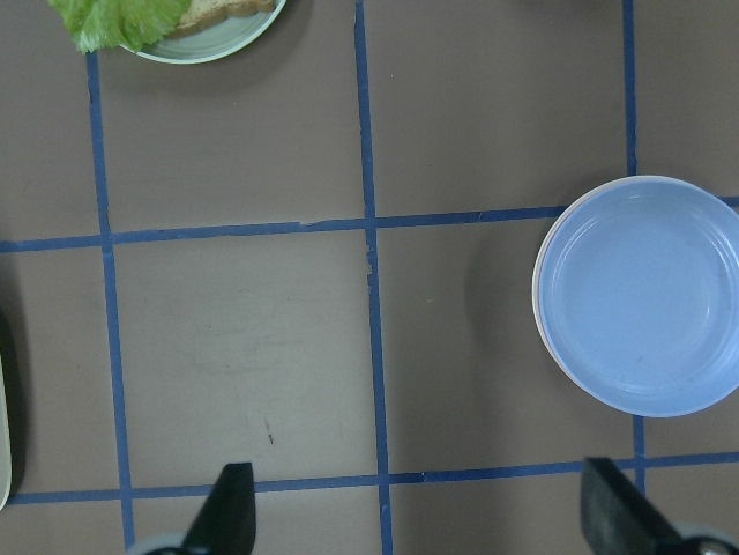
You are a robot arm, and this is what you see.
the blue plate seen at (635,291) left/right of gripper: Right
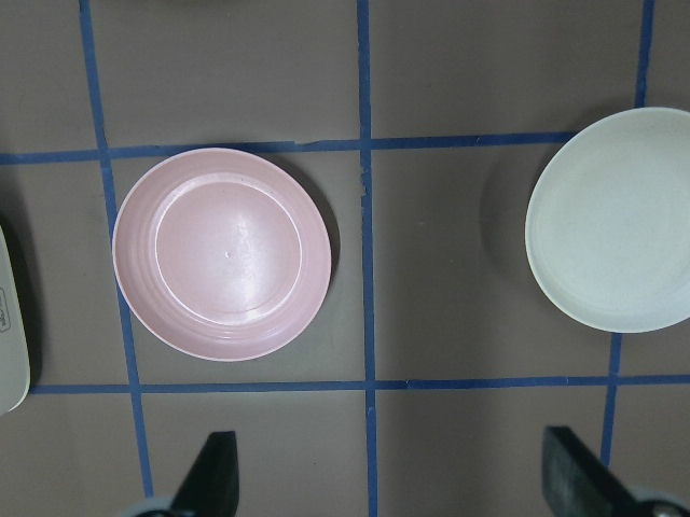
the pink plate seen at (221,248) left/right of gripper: Left
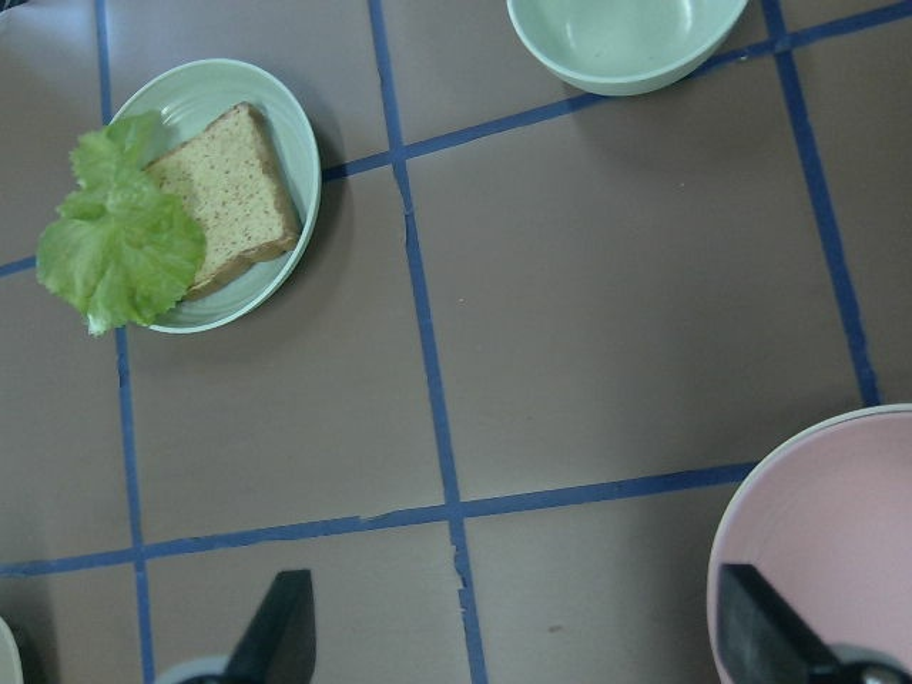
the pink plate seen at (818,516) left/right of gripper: Right
